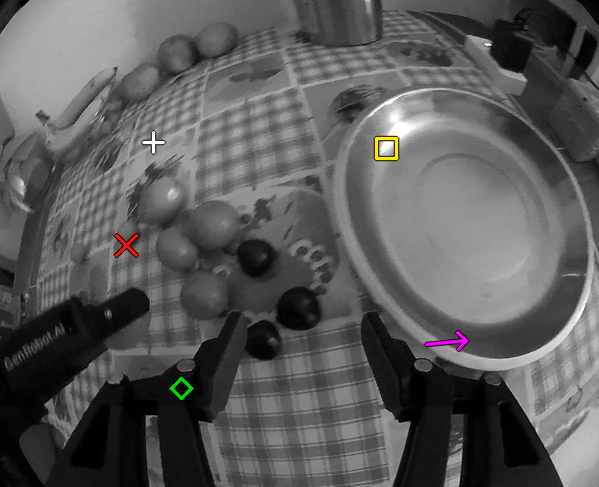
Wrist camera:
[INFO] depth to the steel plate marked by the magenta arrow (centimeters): 12
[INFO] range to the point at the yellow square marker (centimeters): 18
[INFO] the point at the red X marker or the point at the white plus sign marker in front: point at the red X marker
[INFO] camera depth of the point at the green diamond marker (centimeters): 6
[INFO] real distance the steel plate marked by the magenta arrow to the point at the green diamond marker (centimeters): 15
